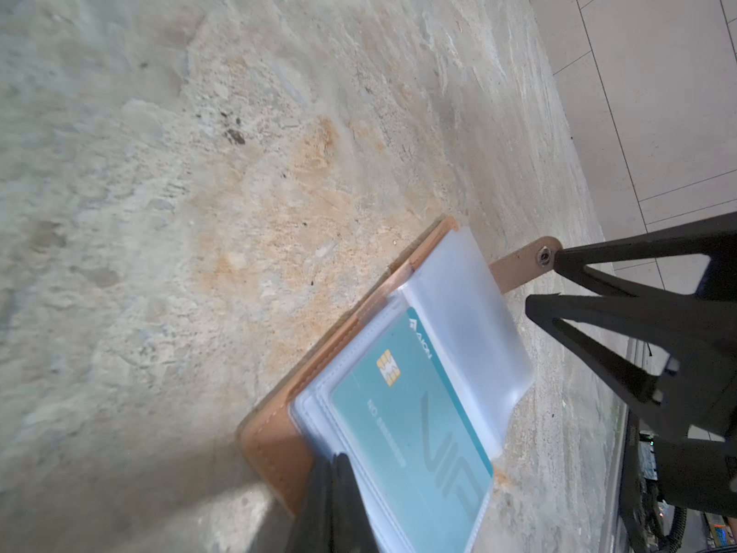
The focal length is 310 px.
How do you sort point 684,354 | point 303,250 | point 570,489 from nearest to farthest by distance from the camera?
point 303,250 → point 684,354 → point 570,489

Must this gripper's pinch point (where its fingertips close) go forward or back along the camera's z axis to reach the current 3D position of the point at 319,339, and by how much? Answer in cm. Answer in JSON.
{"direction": "forward", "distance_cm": 1.9}

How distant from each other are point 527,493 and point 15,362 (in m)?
0.245

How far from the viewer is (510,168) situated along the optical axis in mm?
301

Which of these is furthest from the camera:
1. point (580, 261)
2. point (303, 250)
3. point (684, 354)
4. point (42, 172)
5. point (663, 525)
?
point (663, 525)

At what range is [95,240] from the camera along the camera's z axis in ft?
0.223

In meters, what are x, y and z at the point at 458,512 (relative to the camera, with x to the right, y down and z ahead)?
(0.035, 0.089, 0.125)

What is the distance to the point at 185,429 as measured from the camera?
7.2 centimetres

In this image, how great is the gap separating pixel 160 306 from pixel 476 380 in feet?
0.478

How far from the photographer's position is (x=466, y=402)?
15.0 centimetres

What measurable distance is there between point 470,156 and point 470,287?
0.110 metres

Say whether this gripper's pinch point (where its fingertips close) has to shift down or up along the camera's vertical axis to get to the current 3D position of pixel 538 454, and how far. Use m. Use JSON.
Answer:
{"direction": "down", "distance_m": 0.056}

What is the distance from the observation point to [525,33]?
465 mm

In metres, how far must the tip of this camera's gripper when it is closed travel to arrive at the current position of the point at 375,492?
0.021

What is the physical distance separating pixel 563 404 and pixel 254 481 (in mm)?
272

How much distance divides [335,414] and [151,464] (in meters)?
0.051

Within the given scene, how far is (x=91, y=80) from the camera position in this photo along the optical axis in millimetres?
75

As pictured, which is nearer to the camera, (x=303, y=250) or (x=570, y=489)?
(x=303, y=250)

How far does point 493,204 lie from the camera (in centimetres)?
25.4

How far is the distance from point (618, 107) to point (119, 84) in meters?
0.694

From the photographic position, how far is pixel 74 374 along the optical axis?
0.059 meters

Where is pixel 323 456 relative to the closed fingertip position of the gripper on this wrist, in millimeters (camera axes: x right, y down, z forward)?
(-1, -3, 3)

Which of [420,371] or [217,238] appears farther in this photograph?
[420,371]

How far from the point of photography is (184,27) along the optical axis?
0.099 m

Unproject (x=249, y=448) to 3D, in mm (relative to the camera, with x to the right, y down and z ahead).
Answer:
(-34, 45, 81)

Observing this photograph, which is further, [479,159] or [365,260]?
[479,159]

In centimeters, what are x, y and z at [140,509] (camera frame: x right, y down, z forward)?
(-5.2, 5.0, 6.2)
